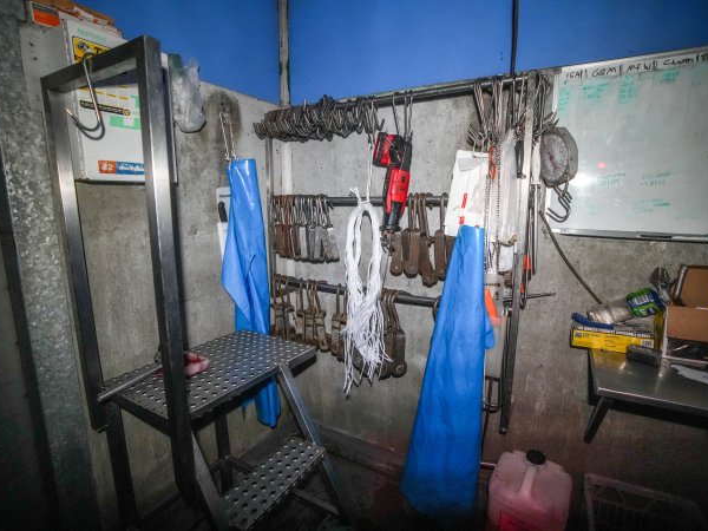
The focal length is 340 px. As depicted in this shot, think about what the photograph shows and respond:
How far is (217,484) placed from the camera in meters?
2.16

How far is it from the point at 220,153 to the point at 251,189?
281 millimetres

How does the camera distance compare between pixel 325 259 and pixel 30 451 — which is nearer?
pixel 30 451

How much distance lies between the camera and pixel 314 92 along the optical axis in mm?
2301

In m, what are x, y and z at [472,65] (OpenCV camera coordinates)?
(0.63, -1.07, 1.82)

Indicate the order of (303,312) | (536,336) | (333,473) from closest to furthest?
(333,473)
(536,336)
(303,312)

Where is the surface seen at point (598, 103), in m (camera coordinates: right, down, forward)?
(1.16, -0.76, 1.59)

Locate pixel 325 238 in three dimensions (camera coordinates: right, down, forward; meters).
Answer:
(-0.18, -0.17, 2.16)

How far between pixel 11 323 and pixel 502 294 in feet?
7.11

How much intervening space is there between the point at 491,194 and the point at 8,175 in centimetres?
192

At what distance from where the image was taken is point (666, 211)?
1.56 m

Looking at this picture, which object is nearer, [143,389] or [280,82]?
[143,389]

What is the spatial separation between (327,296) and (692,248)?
1.99 metres

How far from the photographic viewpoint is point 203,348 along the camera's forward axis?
5.41 ft

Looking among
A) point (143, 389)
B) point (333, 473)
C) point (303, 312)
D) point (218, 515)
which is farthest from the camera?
point (303, 312)

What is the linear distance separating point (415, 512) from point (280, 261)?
1.79 meters

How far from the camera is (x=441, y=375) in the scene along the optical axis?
5.84ft

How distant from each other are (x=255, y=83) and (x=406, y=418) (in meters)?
2.41

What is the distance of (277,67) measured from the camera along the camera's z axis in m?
2.37

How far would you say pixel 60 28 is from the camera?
1249 mm

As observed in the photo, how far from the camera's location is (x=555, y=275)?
1794 mm

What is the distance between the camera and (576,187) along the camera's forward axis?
1688 millimetres

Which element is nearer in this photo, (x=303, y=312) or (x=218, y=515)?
(x=218, y=515)
